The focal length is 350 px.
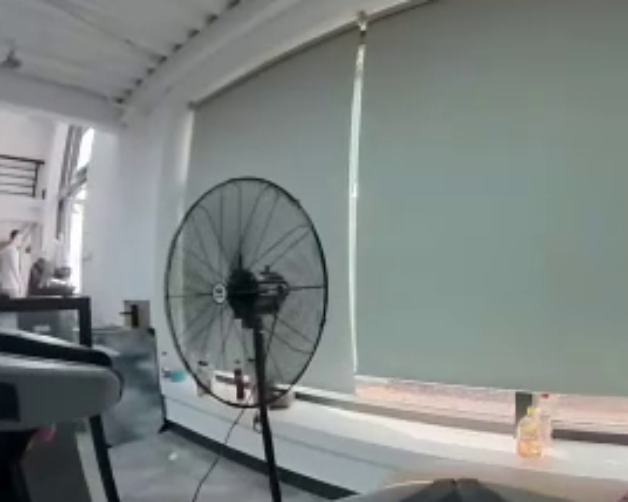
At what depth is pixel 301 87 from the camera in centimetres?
225.0

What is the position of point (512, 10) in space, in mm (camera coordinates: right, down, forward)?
(814, -1187, 1365)

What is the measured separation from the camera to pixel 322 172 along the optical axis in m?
2.024

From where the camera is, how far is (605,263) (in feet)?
3.255

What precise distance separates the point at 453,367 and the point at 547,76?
4.398ft

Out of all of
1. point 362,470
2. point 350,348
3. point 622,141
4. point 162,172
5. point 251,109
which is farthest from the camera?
point 162,172

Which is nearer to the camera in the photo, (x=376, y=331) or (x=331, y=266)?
(x=376, y=331)

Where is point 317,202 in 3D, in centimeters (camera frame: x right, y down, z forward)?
(1.5, -26.3, 202.1)

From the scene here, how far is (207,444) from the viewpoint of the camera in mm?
2385

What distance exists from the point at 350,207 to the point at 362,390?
3.118ft

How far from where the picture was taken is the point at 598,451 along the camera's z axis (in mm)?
908

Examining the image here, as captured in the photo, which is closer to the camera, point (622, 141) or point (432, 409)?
point (622, 141)

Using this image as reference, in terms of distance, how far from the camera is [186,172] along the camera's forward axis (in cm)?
313.8

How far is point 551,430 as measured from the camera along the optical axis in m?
1.066

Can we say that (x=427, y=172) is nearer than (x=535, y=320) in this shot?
No

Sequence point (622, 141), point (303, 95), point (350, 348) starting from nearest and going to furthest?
point (622, 141), point (350, 348), point (303, 95)

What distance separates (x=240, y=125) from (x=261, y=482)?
230.8 centimetres

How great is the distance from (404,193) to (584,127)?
0.847 meters

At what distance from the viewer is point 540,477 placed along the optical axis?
2.599 feet

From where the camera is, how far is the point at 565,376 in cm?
104.3

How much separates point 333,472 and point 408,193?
4.593 feet

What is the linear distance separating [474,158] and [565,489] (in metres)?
1.329

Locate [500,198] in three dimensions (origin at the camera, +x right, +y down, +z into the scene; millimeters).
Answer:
(738, -239, 1313)
